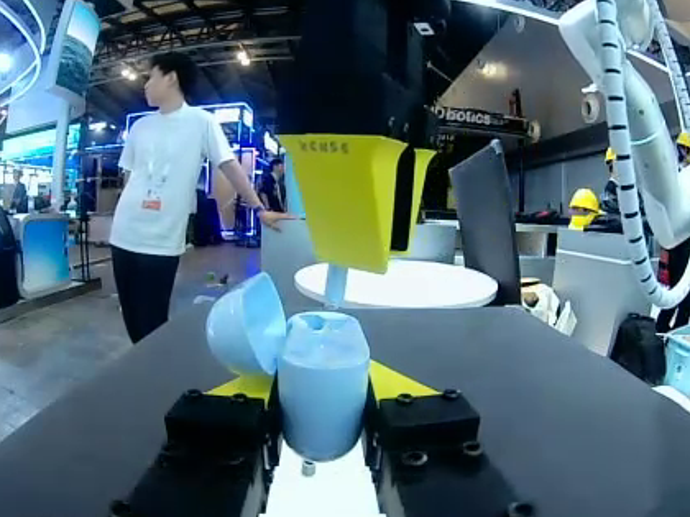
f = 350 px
Operator: Need to know how much deeper pixel <253, 122> is than the light blue earbud case seen at <326, 384>.
(A) 9.99 m
(B) 5.68 m
Robot: B
Operator: Range to the small white earbud seen at <335, 286>?
(A) 0.06 m
(B) 0.11 m
(C) 0.02 m
(D) 0.03 m
Robot: B
Operator: Could you estimate how far pixel <579, 291> is from the camera?
(A) 3.49 m
(B) 1.74 m
(C) 13.99 m
(D) 6.98 m
Robot: B
Operator: What's the depth of pixel <293, 281> in this frame?
(A) 0.39 m
(B) 0.74 m
(C) 1.41 m
(D) 2.68 m
Robot: C
Operator: Could you estimate how far pixel <293, 232> is from the camera?
(A) 2.70 m
(B) 1.40 m
Robot: B
Operator: Pixel <319, 274>: less than 2 m from camera?
(A) No
(B) Yes
Robot: B
Operator: depth of pixel <124, 314>
(A) 1.24 m
(B) 2.14 m
Robot: A
Operator: Tell me the distance between the camera and pixel <551, 225>.
(A) 2.28 m
(B) 1.09 m
Robot: A
